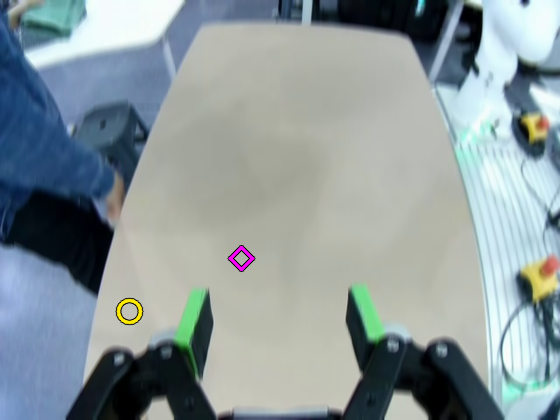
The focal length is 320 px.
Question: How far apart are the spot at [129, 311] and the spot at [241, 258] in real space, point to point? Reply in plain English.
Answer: I'd say 18.4 centimetres.

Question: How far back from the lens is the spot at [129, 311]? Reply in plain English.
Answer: The spot at [129, 311] sits about 41.5 centimetres away.

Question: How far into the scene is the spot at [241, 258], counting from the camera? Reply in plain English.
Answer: Looks like 45.5 centimetres.

